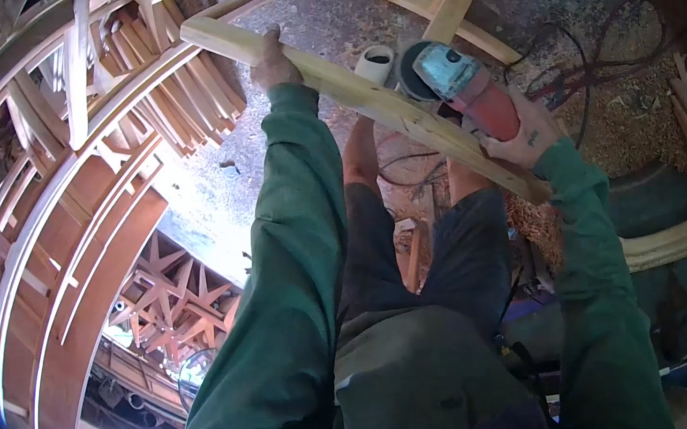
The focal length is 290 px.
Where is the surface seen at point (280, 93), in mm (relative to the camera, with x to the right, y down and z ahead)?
(-89, -160, 358)

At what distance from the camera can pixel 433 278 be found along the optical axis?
548mm

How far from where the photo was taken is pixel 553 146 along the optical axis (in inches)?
10.85

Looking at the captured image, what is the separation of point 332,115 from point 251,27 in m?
0.457

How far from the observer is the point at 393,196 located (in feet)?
4.235

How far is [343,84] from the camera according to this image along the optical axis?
374 mm

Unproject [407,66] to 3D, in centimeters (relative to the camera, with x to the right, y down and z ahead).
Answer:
(8.7, -21.0, 36.5)

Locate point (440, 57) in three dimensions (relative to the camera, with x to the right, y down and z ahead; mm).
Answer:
(118, -197, 308)

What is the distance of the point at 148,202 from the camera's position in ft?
6.638

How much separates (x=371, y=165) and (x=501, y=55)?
497 millimetres

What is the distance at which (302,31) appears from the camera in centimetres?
80.2

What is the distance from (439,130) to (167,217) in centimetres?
245.0

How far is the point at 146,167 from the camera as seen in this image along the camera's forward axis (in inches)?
67.99

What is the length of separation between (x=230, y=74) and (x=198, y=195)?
105.4 cm

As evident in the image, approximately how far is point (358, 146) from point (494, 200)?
376 millimetres

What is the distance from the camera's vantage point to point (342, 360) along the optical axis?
1.361ft

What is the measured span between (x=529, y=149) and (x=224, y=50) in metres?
0.459

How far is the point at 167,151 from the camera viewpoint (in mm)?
1521
